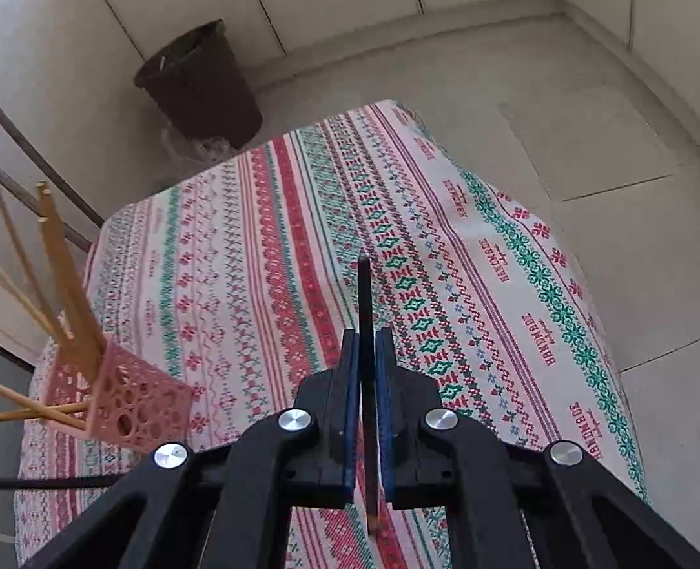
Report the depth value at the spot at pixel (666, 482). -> About 330 mm
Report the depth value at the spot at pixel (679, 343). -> About 404 mm
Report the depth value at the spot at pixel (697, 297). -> About 418 mm
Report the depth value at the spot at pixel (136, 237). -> About 447 mm
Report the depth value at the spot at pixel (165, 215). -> About 442 mm
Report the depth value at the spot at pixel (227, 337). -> About 324 mm
